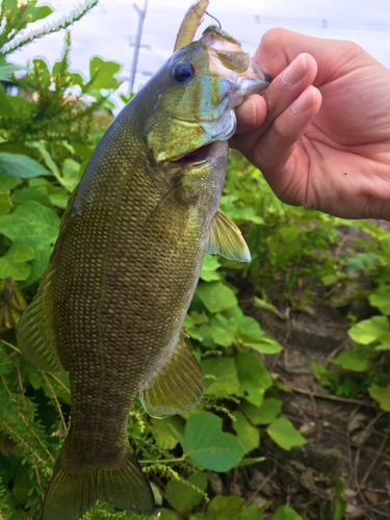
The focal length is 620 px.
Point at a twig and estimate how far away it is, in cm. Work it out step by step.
Location: (330, 396)
Endpoints: (283, 382), (375, 407)
Apparent size = √((375 - 283)² + (407 - 382)²) = 95 px
Actual size ≈ 14.0 cm
Depth = focal length · actual size / apparent size = 620 · 14.0 / 95 = 91.4 cm
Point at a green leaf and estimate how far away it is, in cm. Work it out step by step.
Location: (211, 443)
Endpoints: (188, 418), (234, 466)
Apparent size = √((234 - 188)² + (466 - 418)²) = 66 px
Actual size ≈ 6.5 cm
Depth = focal length · actual size / apparent size = 620 · 6.5 / 66 = 61.1 cm
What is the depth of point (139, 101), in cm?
44.5
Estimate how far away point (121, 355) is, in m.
0.437
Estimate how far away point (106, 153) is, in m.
0.433
